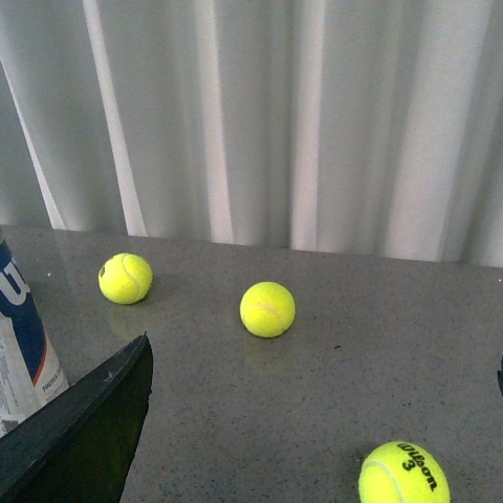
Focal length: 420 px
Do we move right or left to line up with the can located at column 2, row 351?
Left, no doubt.

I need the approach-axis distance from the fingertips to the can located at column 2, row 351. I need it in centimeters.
Roughly 14.8 centimeters.

